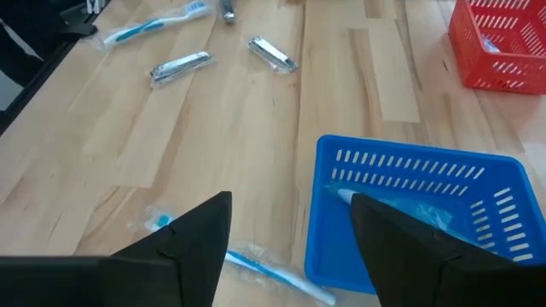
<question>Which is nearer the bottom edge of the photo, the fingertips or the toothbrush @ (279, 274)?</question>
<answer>the toothbrush @ (279, 274)</answer>
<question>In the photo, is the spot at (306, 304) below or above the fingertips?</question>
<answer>below</answer>
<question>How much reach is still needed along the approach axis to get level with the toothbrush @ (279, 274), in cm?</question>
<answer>about 7.3 cm</answer>
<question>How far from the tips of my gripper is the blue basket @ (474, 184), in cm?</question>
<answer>about 20.2 cm</answer>
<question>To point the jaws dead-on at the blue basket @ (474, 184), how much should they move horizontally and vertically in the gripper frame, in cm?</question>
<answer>right 16.1 cm, down 4.9 cm</answer>
